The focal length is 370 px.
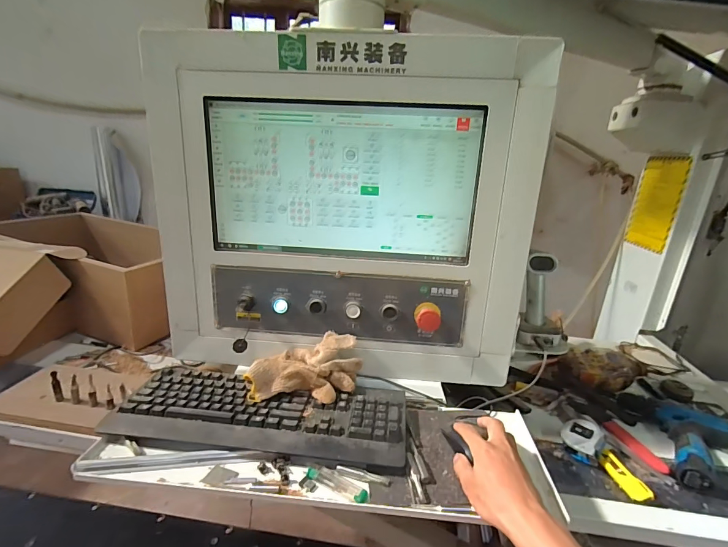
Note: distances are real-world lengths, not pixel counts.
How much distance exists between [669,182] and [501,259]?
924 mm

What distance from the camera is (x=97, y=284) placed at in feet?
2.803

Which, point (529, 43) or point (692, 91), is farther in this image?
point (692, 91)

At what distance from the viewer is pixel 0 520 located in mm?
638

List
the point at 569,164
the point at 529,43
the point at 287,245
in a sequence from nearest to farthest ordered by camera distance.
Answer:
the point at 529,43
the point at 287,245
the point at 569,164

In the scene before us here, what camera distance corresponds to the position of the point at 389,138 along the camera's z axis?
578 millimetres

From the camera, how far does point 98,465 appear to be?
50.2 cm

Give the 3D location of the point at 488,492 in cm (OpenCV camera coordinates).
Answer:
(14.7, 25.9, 43.9)

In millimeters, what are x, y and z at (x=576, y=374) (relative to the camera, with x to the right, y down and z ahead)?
(507, 241, 882)

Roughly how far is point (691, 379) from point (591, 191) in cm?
170.6

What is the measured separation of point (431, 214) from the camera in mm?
612

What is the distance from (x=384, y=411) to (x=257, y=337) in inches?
10.51

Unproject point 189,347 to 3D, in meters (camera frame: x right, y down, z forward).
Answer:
(-0.328, 0.139, 0.697)

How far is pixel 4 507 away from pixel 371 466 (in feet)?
2.220

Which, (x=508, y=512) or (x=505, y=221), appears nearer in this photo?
(x=508, y=512)

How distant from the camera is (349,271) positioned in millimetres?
644

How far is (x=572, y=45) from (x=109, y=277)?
129.1 centimetres

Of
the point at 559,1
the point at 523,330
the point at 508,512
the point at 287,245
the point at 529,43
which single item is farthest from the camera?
the point at 559,1

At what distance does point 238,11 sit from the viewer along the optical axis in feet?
6.923

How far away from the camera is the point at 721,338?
4.673 ft

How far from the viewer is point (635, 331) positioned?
123.7 cm

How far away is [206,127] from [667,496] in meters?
0.971

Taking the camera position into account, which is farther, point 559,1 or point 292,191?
point 559,1
